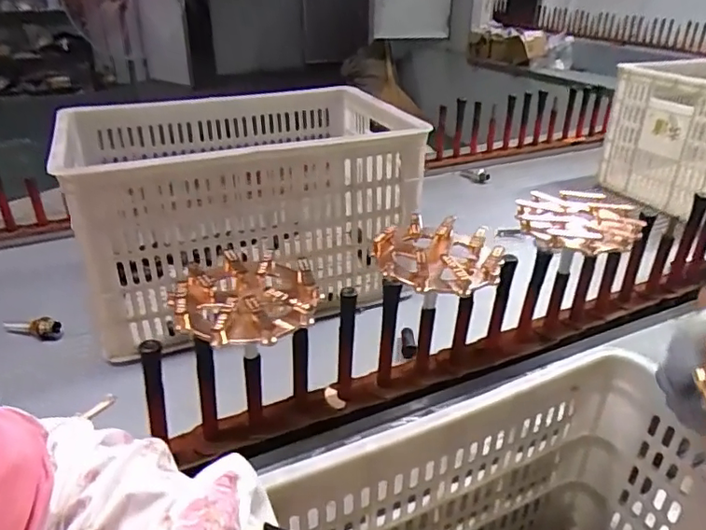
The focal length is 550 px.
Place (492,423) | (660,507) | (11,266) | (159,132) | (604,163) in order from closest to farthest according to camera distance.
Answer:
1. (492,423)
2. (660,507)
3. (159,132)
4. (11,266)
5. (604,163)

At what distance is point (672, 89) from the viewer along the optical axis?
103.3 cm

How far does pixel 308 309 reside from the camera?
472 mm

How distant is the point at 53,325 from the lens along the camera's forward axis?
715 mm

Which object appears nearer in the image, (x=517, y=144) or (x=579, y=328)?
(x=579, y=328)

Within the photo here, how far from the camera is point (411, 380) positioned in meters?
0.65

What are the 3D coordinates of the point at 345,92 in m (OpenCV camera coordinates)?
(-0.012, -0.277, 0.883)

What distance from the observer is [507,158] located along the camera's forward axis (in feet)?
4.47

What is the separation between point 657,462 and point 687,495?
0.121 feet

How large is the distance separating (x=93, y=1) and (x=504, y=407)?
259.8 centimetres

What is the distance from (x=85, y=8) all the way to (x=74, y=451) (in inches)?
105.52

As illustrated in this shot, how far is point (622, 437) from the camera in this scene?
0.59m

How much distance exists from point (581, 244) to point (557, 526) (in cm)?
35.1

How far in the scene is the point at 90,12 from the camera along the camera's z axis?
2.44 meters

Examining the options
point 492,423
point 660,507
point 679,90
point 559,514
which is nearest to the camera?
point 492,423

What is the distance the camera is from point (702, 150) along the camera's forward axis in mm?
1019

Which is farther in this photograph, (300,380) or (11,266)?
(11,266)

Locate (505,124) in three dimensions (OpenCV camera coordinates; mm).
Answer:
(382, -353, 1379)

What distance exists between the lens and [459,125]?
4.210 feet

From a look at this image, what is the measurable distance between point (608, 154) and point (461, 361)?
766 millimetres

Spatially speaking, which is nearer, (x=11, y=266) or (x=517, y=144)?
(x=11, y=266)

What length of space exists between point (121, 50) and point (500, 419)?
263.4 cm

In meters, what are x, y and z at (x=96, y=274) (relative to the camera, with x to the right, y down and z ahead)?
(-0.297, 0.011, 0.636)
